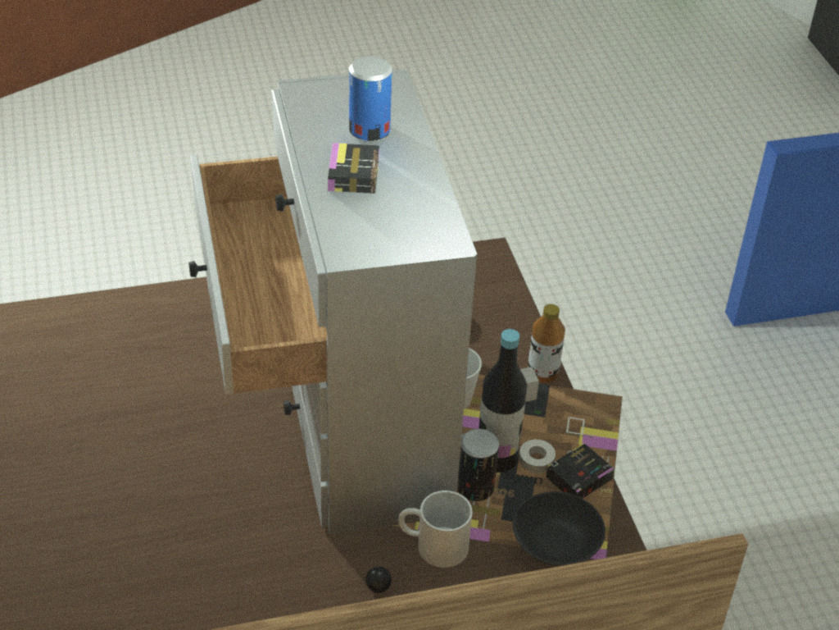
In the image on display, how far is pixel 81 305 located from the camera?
2.828 m

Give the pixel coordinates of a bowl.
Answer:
(559, 528)

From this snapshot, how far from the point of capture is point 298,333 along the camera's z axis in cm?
227.1

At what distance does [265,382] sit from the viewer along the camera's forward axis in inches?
85.48

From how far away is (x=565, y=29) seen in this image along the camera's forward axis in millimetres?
4837

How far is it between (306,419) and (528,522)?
16.59 inches

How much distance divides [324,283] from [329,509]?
1.621 feet

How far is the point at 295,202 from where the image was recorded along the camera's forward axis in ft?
7.318

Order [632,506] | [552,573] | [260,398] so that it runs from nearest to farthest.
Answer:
[552,573] → [260,398] → [632,506]

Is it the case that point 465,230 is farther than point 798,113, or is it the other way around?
point 798,113

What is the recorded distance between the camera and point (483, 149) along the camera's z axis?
4315 mm

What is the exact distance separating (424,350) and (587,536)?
0.496 meters

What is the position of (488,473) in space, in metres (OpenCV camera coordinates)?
(0.119, 0.272, 2.449)

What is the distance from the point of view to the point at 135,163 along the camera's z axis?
419.9 cm

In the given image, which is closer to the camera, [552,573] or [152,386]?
[552,573]

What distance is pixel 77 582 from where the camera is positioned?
2.338 m

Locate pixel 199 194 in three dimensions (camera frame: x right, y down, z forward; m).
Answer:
(-0.363, -0.199, 2.356)

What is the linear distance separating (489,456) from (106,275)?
1.742 m
